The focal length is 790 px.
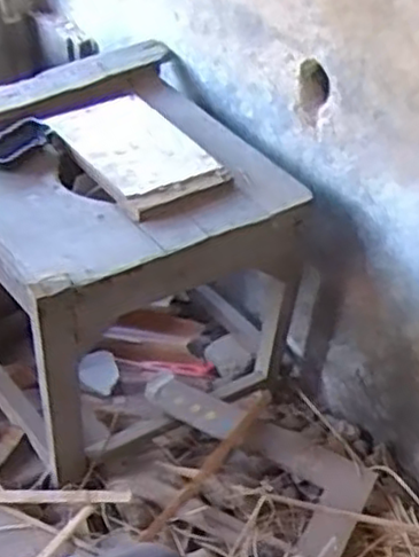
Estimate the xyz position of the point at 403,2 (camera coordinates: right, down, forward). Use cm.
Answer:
(22.4, -31.1, 96.2)

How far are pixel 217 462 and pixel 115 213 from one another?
0.429m

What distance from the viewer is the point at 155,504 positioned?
3.772 ft

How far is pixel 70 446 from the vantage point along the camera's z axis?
1.168 m

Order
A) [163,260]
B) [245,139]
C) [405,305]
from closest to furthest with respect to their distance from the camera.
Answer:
1. [163,260]
2. [405,305]
3. [245,139]

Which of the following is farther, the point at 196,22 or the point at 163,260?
the point at 196,22

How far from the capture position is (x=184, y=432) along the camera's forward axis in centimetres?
130.2

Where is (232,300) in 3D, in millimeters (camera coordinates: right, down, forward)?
(45, 45, 1538)

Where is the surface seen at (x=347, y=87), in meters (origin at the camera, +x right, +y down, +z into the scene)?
(0.182, -0.246, 1.088)

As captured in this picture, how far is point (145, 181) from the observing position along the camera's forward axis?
1.101m

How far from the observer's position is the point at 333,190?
3.774ft

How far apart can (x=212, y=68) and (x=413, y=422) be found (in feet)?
2.091

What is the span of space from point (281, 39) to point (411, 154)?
0.840ft

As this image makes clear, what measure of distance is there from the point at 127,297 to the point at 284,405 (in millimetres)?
509

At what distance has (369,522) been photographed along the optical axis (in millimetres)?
1142

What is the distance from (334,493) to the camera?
119.1cm

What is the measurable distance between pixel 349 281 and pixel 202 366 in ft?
1.194

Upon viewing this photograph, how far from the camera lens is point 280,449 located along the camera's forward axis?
1.236 meters

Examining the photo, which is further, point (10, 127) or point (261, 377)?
point (261, 377)

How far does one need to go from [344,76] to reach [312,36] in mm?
67

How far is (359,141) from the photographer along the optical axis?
3.563ft

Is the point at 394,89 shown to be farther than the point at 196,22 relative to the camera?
No

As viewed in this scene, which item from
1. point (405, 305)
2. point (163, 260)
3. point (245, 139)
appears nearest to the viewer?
point (163, 260)
